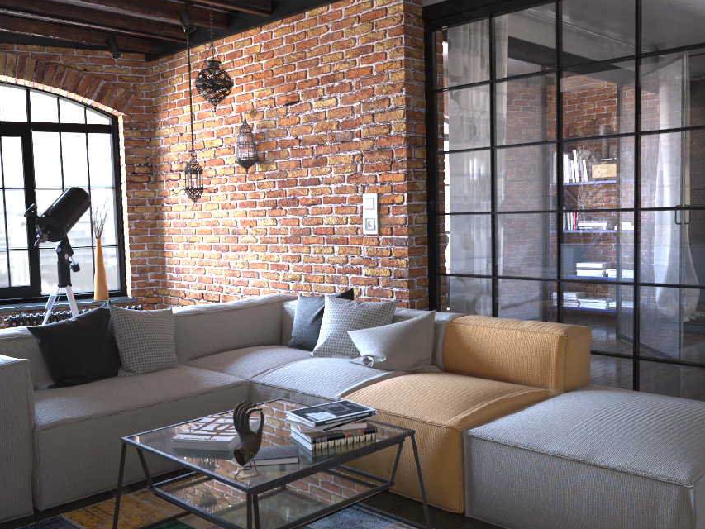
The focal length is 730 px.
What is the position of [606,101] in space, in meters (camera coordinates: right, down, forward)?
(1.29, -0.83, 3.74)

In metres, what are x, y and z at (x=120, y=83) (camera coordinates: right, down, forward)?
(-2.00, -1.55, 6.34)

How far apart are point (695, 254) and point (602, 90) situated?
95 centimetres

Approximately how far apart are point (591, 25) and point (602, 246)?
1.14m

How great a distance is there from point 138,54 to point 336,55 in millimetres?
2428

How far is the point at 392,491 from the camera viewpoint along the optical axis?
3131 millimetres

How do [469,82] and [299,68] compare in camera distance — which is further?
[299,68]

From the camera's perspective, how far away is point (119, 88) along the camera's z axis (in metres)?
6.31

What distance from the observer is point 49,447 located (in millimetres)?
3040

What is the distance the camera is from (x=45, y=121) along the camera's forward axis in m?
40.7

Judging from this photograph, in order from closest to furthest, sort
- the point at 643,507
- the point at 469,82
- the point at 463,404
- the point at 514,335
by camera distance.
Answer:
1. the point at 643,507
2. the point at 463,404
3. the point at 514,335
4. the point at 469,82

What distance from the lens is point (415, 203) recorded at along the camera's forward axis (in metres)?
4.51

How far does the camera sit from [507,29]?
13.5 ft

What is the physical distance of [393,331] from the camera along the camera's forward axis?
3.85 meters

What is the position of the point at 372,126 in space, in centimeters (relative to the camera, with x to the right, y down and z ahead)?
(12, -86, 461)

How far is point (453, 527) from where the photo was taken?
9.12 feet

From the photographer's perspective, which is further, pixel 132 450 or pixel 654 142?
pixel 654 142

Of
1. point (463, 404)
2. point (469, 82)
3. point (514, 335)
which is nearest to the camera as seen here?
point (463, 404)

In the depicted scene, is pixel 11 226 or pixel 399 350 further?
pixel 11 226

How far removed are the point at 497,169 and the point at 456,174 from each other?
11.4 inches

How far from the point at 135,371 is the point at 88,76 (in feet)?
11.2

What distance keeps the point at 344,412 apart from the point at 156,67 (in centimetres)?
468

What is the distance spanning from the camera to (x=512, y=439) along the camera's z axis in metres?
2.73
